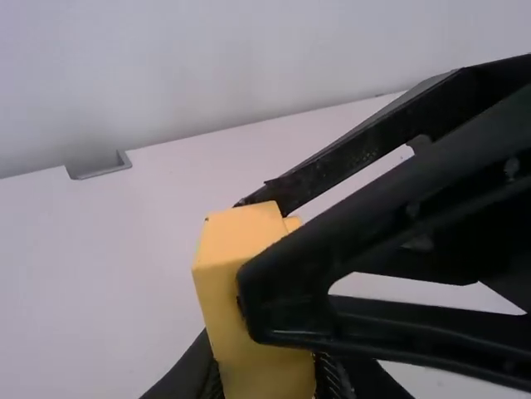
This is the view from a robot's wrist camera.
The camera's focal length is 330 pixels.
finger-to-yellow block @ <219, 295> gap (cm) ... 3.9
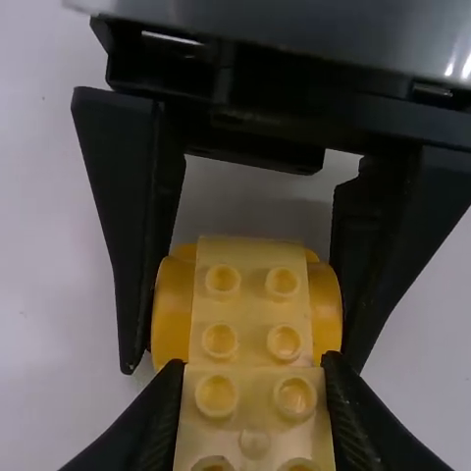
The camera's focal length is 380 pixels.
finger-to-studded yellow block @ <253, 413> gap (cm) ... 1.3
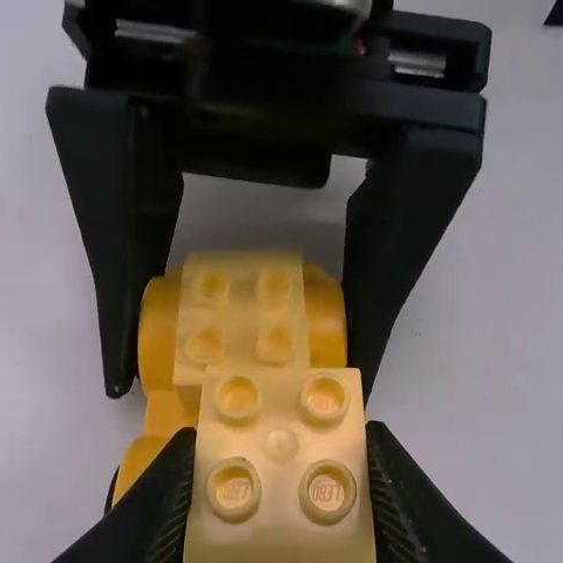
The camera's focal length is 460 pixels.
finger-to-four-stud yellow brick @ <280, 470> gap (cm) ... 1.4
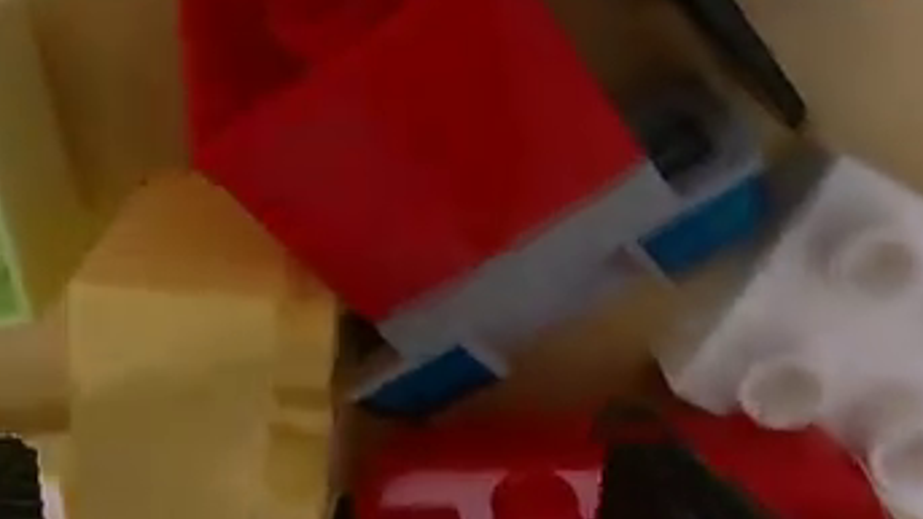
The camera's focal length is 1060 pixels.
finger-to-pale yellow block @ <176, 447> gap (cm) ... 1.8
